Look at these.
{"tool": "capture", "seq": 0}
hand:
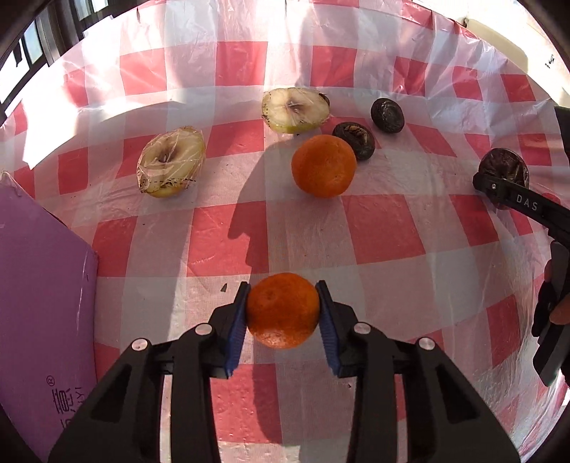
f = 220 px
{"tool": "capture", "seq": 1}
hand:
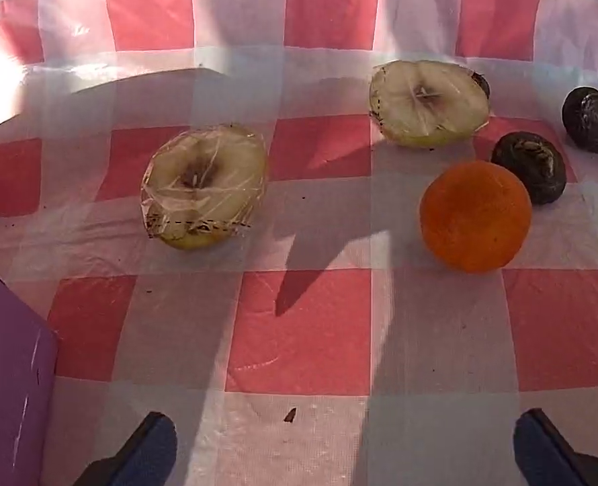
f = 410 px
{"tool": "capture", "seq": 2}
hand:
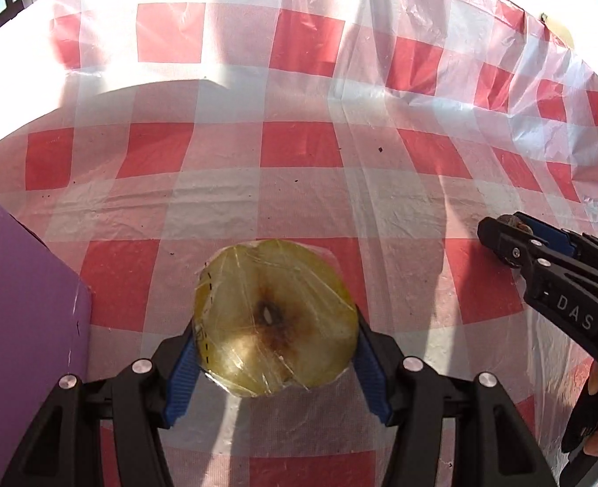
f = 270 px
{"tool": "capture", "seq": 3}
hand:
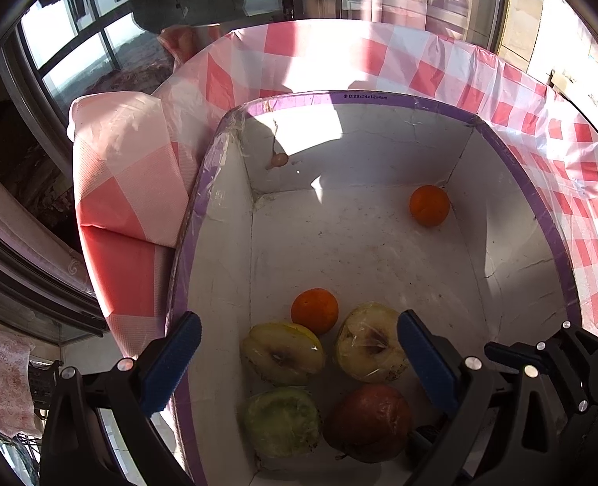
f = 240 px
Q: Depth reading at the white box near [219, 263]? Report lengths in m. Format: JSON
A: {"value_m": 0.162}
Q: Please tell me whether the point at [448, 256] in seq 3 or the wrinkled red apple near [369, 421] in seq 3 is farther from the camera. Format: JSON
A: {"value": "point at [448, 256] in seq 3"}
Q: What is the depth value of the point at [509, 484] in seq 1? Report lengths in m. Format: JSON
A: {"value_m": 0.112}
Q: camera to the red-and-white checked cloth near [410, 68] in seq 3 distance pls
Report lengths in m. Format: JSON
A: {"value_m": 0.270}
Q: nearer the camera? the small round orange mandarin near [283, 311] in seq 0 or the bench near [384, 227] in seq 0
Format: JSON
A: {"value": "small round orange mandarin"}
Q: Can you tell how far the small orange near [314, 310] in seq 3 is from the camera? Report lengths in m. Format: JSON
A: {"value_m": 0.187}
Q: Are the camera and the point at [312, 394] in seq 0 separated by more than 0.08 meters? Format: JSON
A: {"value": true}
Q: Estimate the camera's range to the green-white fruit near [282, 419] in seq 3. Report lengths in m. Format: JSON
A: {"value_m": 0.140}
